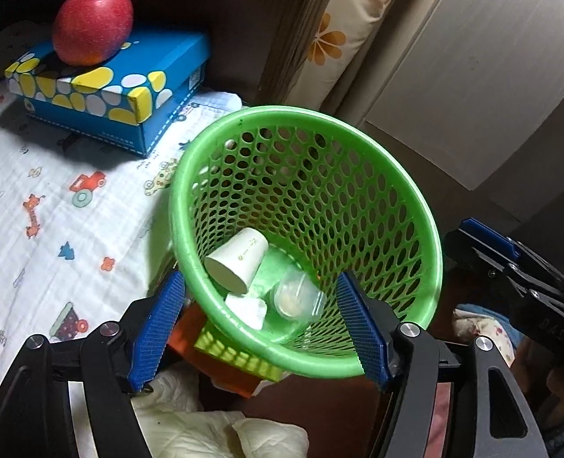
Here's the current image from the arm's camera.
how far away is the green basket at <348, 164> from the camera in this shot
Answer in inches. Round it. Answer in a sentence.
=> From the viewpoint of this photo, the green basket at <348, 164> is 13 inches away.
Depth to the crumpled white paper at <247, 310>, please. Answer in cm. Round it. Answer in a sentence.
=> The crumpled white paper at <247, 310> is at a depth of 38 centimetres.
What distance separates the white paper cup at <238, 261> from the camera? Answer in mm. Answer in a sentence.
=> The white paper cup at <238, 261> has a depth from the camera of 376 millimetres.
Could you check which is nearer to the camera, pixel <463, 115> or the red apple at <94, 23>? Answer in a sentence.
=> Weighing pixel <463, 115> against the red apple at <94, 23> for camera distance, the nearer is the red apple at <94, 23>.
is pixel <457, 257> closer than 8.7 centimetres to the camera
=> No.
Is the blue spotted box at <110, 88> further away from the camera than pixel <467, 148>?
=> No.
